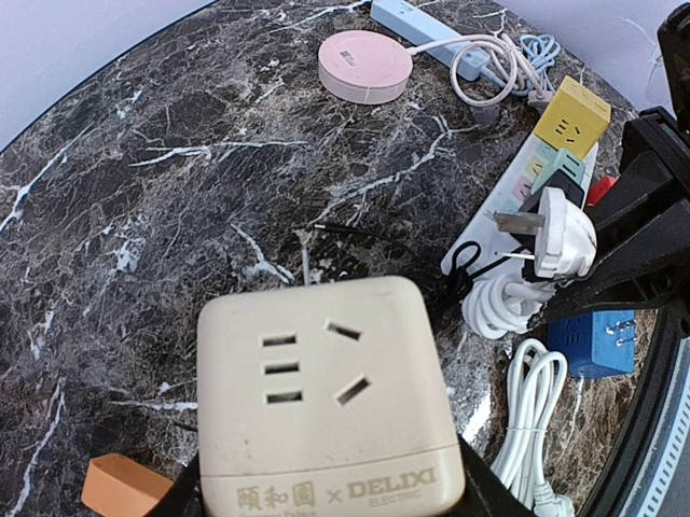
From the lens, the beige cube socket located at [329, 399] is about 3 inches away.
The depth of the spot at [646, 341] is 12 inches.
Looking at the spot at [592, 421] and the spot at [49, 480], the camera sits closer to the spot at [49, 480].
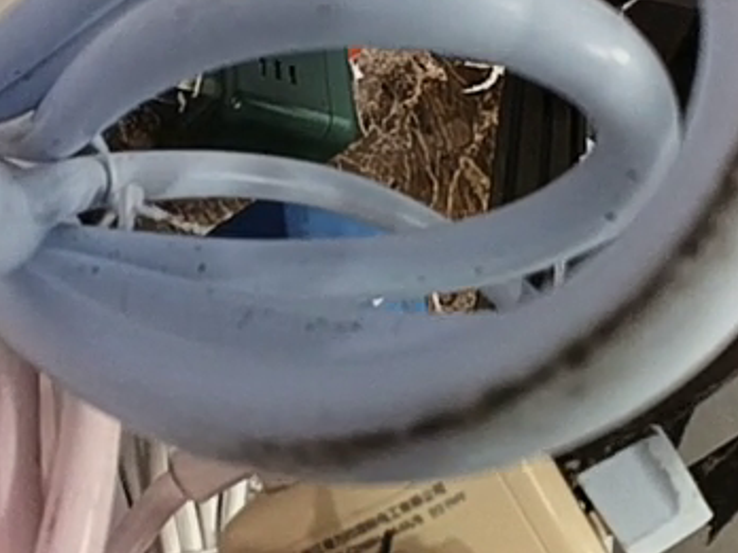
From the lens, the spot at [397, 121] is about 15 inches away.
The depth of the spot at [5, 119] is 3 inches.
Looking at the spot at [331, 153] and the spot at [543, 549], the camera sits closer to the spot at [543, 549].
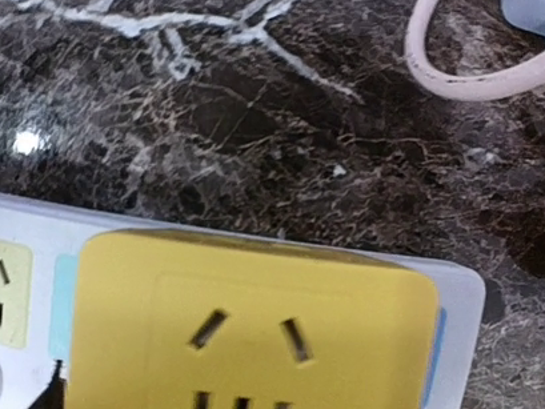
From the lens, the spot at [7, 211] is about 5 inches away.
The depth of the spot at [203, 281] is 3 inches.
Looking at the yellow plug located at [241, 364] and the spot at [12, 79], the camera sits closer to the yellow plug located at [241, 364].
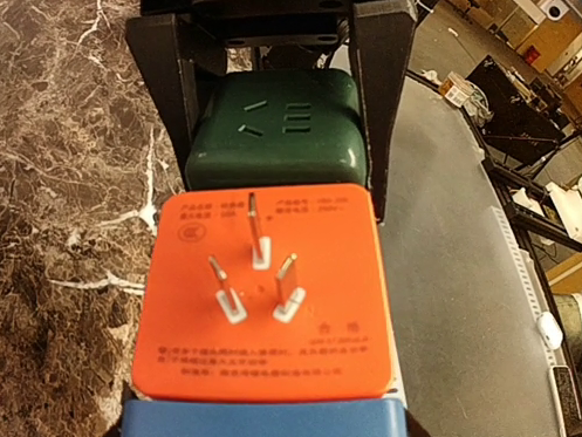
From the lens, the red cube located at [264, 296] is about 4 inches away.
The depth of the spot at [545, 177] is 123 inches.
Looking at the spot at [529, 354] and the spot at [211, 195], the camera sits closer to the spot at [211, 195].
